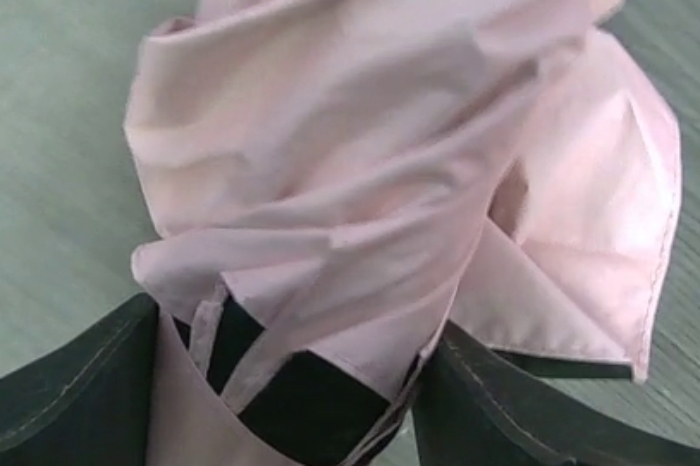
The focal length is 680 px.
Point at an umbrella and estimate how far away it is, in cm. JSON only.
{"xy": [380, 81], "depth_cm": 11.1}
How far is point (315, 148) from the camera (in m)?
0.115
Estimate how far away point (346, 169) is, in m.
0.115
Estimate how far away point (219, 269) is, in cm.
11.6
